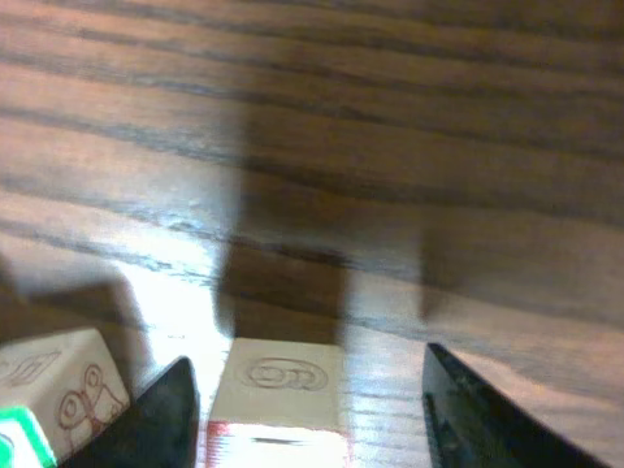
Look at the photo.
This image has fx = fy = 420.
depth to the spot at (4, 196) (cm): 10
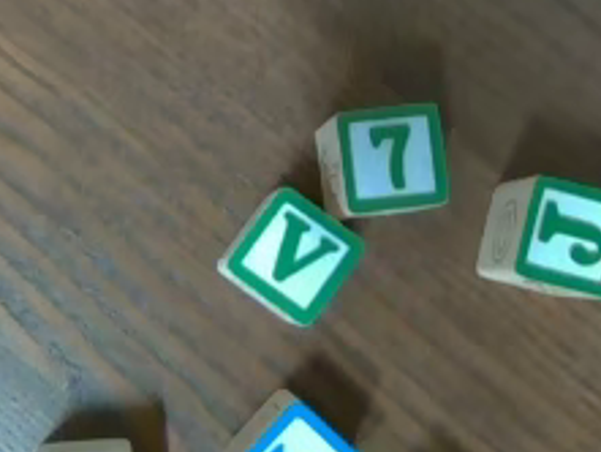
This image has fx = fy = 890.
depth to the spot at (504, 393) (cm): 30
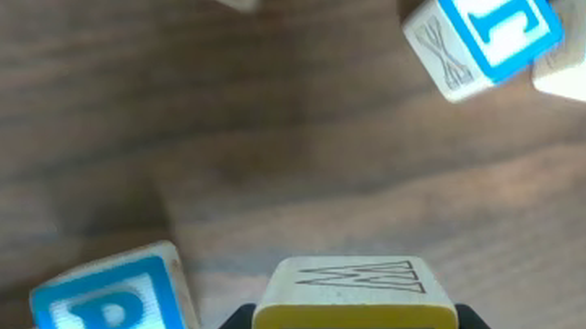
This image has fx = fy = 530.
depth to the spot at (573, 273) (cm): 17
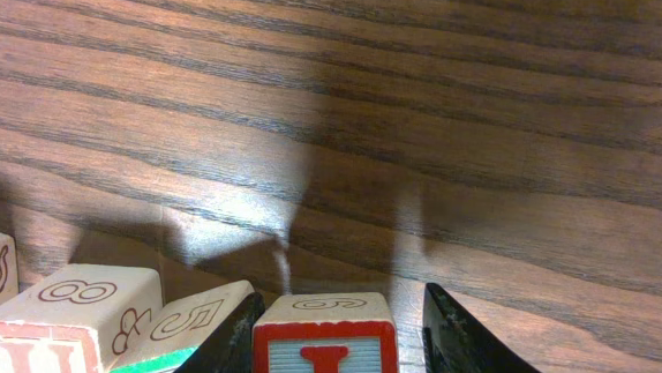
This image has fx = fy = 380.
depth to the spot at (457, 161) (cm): 10
